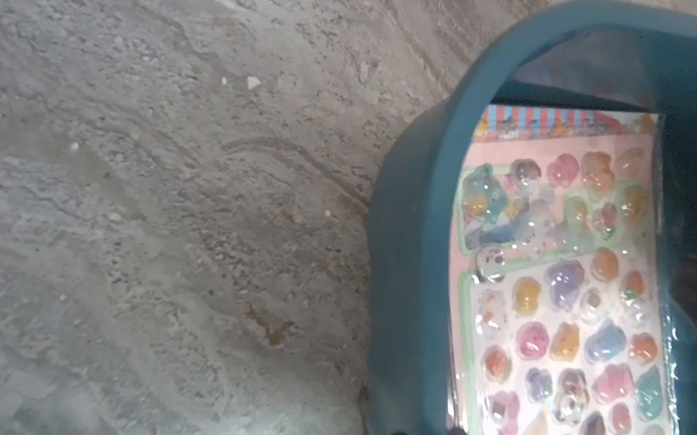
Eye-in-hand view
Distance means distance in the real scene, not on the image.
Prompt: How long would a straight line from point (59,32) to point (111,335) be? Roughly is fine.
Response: 7 centimetres

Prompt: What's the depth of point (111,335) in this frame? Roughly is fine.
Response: 13 centimetres

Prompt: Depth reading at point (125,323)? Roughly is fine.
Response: 13 centimetres

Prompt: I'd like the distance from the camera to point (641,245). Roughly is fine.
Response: 15 centimetres

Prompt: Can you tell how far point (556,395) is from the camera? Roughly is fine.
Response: 14 centimetres

